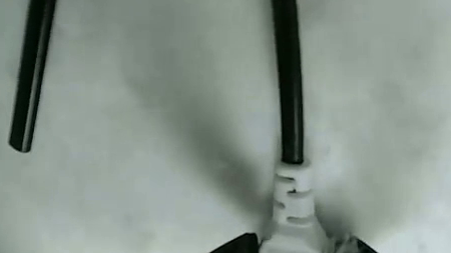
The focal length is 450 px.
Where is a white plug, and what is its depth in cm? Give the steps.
Location: (296, 244)
Edges: (263, 240), (330, 244)
Span in pixels = √((330 − 263)² + (244 − 240)²) = 67 px
Actual span ≈ 1.9 cm
Depth = focal length × actual span ÷ span in pixels = 450 × 1.9 ÷ 67 = 12.8 cm
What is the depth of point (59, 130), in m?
0.13
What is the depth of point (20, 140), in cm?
13.8
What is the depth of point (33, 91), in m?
0.13
